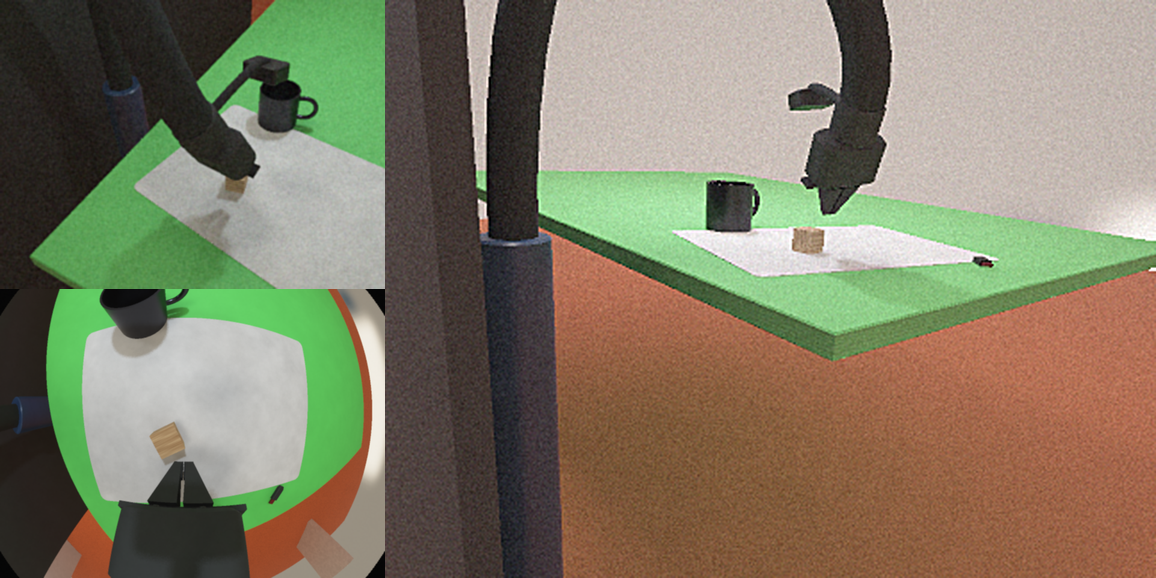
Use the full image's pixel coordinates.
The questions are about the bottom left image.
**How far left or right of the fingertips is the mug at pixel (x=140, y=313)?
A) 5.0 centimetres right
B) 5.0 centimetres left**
B)

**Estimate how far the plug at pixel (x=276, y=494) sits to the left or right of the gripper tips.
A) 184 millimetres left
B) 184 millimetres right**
B)

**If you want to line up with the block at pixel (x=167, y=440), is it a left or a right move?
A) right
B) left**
B)

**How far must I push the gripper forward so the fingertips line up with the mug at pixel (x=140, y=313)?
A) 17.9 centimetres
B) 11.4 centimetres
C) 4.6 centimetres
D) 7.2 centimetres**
D)

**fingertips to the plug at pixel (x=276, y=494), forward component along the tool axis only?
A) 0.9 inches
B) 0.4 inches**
B)

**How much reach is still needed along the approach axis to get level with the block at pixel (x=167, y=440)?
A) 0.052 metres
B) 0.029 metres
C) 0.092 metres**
B)

